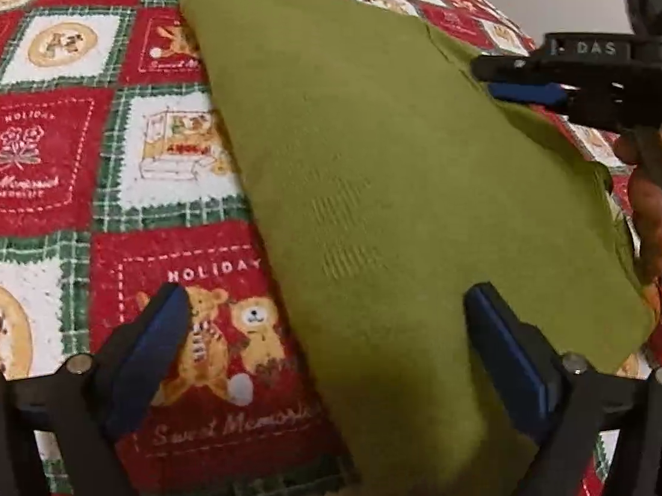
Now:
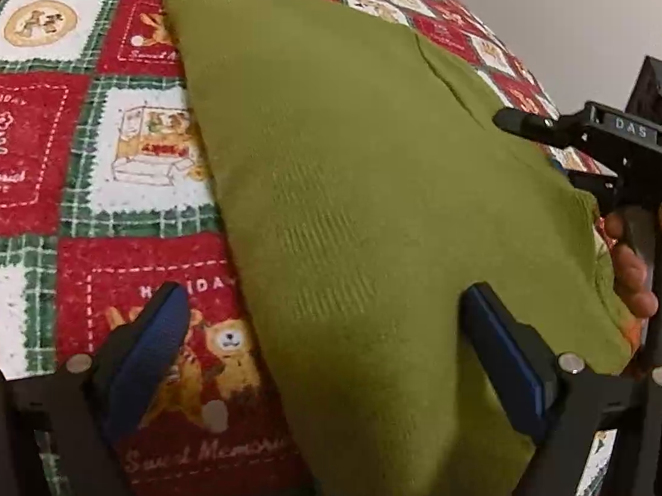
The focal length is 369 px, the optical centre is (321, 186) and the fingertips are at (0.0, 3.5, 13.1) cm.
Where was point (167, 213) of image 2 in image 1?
[191, 204]
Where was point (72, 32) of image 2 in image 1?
[93, 50]
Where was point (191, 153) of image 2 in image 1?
[213, 150]
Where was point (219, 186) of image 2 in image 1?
[243, 179]
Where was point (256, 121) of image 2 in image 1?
[270, 114]
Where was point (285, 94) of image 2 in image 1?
[297, 87]
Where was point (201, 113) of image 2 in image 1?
[224, 113]
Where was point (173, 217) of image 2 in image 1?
[197, 207]
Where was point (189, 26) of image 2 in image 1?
[205, 34]
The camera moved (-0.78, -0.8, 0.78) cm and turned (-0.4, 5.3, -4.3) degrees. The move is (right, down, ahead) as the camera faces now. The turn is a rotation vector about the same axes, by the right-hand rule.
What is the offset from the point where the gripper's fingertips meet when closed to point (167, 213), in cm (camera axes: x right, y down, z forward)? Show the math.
In image 1: (191, 204)
Lens distortion: small
With the camera's turn undone = (191, 204) rotated by (0.4, -5.3, 4.3) degrees = (150, 191)
Shift in y = 191 - 213 = -22 px
Pixels from centre = 191 - 186 = 5 px
Depth = (focal length * move down - pixels from centre * move ahead) / shift = (369 * (-0.8) - 5 * 0.78) / (-22) = (-295.2 - 3.9) / (-22) = -299.1 / (-22) = 13.6 cm
Right of the camera ~ -6.1 cm
Down from the camera ~ 1.1 cm
Offset = (right, down, depth) - fingertips = (-6.1, 1.1, 13.6) - (0.0, 3.5, 13.1) = (-6.1, -2.4, 0.5) cm
Is that point where the fingertips would close? no
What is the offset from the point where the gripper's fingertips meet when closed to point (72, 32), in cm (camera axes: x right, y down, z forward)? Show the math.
In image 1: (93, 50)
Lens distortion: too large to triangulate
Depth by eye ~ 16.6 cm
Right of the camera ~ -14.6 cm
Down from the camera ~ -9.0 cm
Offset = (right, down, depth) - fingertips = (-14.6, -9.0, 16.6) - (0.0, 3.5, 13.1) = (-14.6, -12.5, 3.5) cm
Is that point where the fingertips would close? no
